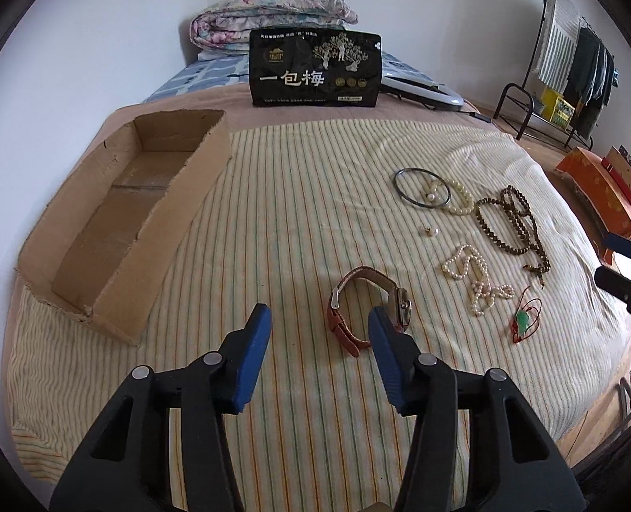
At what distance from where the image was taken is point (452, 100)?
1.388ft

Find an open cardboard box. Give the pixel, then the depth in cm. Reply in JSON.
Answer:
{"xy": [113, 231], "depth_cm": 20.4}

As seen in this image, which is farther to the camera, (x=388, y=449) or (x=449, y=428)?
(x=388, y=449)

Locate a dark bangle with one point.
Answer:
[422, 186]

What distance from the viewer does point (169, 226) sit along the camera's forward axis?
176mm

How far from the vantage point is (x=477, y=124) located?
42.5 centimetres

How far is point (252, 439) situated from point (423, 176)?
31.6 cm

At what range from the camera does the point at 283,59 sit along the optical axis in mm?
325

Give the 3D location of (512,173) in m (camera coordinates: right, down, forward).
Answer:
(0.343, -0.139, 0.316)

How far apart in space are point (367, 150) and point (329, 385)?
0.915ft

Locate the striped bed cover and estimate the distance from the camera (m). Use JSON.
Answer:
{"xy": [300, 195], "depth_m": 0.246}

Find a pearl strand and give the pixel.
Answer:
(474, 278)

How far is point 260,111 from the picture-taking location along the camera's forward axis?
1.218 feet

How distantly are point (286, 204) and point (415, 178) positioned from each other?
0.160 metres

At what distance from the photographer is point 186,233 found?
0.703 ft

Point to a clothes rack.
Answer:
(567,65)

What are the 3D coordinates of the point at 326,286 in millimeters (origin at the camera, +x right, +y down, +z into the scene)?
(8, 23, 192)

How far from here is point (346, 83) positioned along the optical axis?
0.363m

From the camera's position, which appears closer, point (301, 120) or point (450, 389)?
point (450, 389)

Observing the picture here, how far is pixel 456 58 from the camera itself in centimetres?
119.6

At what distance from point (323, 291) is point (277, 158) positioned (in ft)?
0.595

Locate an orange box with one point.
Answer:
(600,191)

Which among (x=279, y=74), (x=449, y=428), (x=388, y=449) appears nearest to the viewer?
(x=449, y=428)
